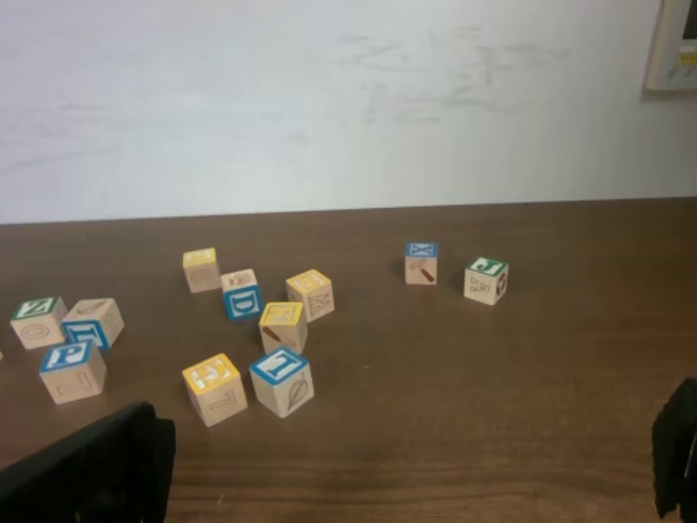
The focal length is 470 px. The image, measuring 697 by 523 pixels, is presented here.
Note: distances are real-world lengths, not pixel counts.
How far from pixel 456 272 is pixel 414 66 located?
0.26 meters

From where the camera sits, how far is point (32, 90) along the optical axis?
1.944 ft

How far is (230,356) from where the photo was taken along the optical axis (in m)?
0.40

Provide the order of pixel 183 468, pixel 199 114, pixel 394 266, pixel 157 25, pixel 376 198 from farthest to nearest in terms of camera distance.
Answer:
1. pixel 376 198
2. pixel 199 114
3. pixel 157 25
4. pixel 394 266
5. pixel 183 468

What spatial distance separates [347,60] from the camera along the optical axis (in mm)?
561

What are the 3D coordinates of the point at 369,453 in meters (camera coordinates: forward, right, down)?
(0.301, 0.014, 0.123)

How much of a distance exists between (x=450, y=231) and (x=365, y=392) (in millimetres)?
286

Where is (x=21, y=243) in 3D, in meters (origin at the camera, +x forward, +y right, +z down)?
(0.623, -0.407, -0.023)

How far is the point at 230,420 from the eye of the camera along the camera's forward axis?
0.34m

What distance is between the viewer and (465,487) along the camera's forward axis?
273 mm

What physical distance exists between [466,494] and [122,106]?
576 mm

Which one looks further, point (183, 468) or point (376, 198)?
point (376, 198)

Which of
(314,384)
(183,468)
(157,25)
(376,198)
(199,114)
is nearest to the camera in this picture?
(183,468)

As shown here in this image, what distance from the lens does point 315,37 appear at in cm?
54.9

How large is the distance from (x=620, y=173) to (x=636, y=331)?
1.069 ft

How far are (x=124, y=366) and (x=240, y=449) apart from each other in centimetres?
14.4

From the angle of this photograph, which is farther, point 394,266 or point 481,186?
point 481,186

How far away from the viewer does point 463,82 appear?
1.862ft

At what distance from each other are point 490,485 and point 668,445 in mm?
214

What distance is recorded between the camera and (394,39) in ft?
1.80

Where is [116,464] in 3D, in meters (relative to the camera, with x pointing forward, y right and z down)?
(0.081, -0.038, 0.034)

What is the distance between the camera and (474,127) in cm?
59.5

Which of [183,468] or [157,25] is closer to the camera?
[183,468]
